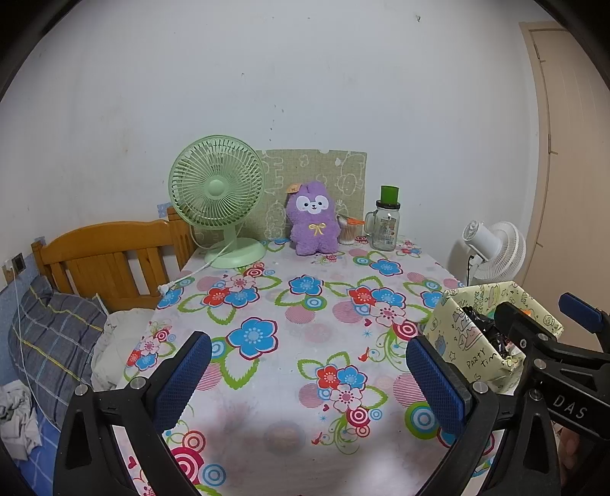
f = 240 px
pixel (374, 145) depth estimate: 656 mm
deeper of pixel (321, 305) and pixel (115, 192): pixel (115, 192)
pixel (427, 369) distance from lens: 83 mm
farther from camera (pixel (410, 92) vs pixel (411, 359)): pixel (410, 92)
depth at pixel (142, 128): 506 mm
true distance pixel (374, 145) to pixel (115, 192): 885 mm
